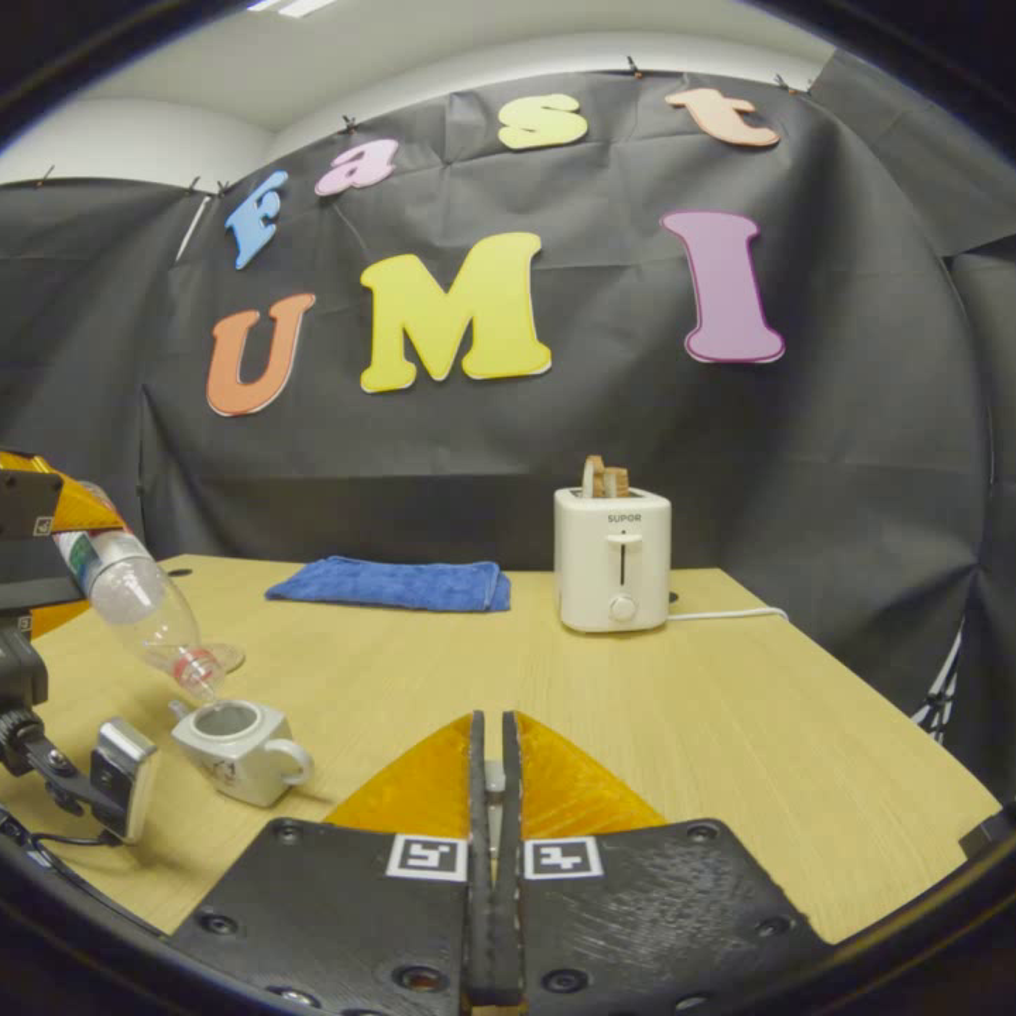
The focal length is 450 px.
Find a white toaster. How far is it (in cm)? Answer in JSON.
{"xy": [611, 556], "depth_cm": 45.5}
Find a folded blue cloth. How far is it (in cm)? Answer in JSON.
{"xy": [391, 582], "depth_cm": 63.1}
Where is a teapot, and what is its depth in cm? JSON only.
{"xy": [239, 745], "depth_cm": 17.5}
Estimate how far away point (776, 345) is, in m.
0.508
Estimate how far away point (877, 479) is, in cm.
49.4
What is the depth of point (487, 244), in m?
0.666
